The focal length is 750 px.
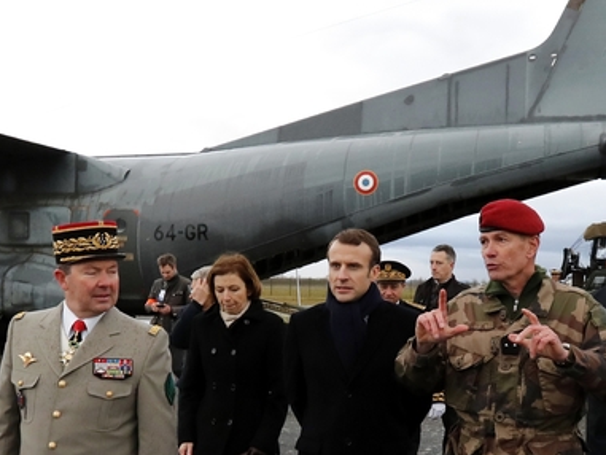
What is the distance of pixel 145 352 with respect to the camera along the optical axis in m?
2.76

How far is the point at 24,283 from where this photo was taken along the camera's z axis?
1300 centimetres

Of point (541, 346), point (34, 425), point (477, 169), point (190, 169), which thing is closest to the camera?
point (541, 346)

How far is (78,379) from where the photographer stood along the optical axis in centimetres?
269

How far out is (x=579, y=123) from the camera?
35.5 feet

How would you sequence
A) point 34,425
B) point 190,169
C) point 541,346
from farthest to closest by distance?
1. point 190,169
2. point 34,425
3. point 541,346

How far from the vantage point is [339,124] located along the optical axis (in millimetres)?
12799

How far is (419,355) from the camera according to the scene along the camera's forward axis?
8.67 feet

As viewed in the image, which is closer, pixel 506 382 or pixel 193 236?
pixel 506 382

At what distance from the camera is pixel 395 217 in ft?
37.5

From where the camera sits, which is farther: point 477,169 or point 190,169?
point 190,169

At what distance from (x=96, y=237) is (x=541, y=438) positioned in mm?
1717

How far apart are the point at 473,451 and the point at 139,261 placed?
10995 mm

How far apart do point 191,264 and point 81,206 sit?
242 cm

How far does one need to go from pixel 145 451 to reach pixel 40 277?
36.2 ft

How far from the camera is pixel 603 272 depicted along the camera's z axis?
15.9 meters

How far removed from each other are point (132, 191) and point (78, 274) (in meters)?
10.8

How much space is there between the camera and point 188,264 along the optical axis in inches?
505

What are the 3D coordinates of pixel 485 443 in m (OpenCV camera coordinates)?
(0.64, 0.76, 2.59)

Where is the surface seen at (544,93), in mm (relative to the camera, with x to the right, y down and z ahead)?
(3687, -2051, 11346)

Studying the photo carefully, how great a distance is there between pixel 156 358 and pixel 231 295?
3.26 ft

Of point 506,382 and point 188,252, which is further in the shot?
point 188,252

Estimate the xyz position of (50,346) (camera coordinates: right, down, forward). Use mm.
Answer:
(-906, 427, 2772)
